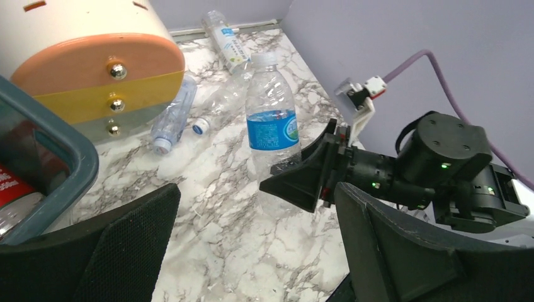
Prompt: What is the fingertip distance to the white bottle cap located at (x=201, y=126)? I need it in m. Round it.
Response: 0.44 m

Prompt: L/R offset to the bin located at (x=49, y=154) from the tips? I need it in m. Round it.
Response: 0.14 m to the left

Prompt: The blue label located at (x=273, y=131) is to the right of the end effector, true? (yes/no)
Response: yes

